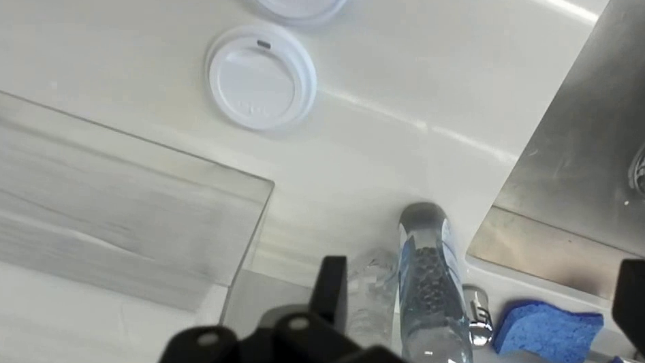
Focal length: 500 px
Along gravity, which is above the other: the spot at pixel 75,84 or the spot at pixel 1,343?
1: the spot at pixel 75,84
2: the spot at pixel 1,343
2: the spot at pixel 1,343
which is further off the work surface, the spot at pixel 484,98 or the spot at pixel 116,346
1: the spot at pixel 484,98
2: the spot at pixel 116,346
2: the spot at pixel 116,346
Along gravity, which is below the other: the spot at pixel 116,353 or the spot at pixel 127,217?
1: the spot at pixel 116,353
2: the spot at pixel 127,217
2: the spot at pixel 127,217
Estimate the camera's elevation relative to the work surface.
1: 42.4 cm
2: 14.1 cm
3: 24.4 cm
1: 42.4 cm
